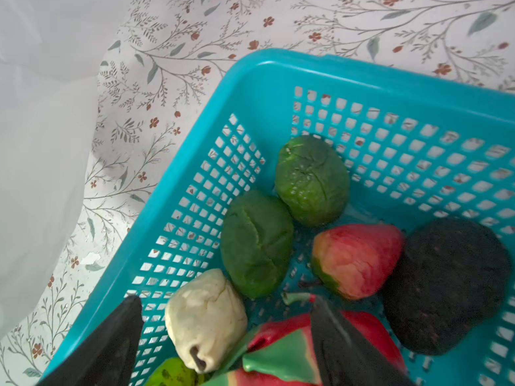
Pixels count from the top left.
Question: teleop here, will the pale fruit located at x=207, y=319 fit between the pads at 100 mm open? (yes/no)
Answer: yes

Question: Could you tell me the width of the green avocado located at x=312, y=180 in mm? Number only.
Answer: 56

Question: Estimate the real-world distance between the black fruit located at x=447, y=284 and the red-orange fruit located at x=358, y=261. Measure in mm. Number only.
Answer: 51

